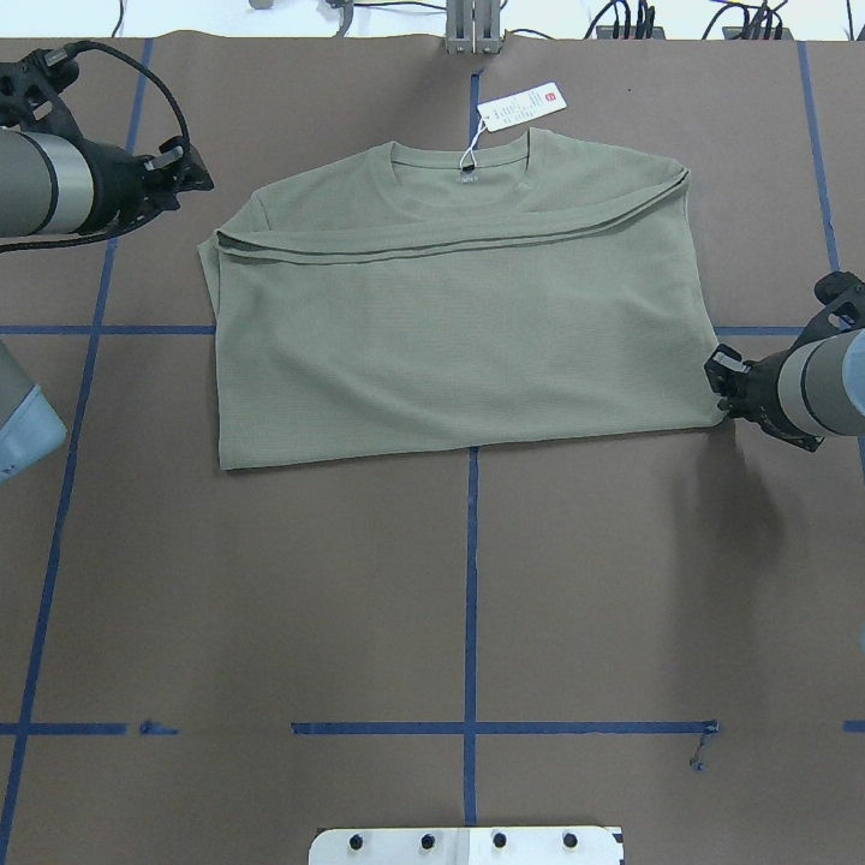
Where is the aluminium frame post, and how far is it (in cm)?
(472, 27), 99.2 cm
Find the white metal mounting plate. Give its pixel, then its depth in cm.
(536, 845), 70.9 cm
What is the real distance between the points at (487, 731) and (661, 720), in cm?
15.8
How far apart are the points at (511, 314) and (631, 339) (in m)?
0.129
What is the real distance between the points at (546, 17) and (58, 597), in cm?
97.6
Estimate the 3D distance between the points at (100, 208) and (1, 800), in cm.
51.6
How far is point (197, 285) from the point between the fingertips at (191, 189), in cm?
12.0
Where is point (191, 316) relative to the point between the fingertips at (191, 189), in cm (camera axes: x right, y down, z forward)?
-2.5, 11.6, 7.0
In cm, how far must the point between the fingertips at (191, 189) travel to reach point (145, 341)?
17.2
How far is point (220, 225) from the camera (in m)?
0.934
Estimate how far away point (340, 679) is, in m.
0.768
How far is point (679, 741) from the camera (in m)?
0.757
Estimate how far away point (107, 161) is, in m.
0.663
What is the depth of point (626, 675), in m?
0.773
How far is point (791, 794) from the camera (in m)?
0.739
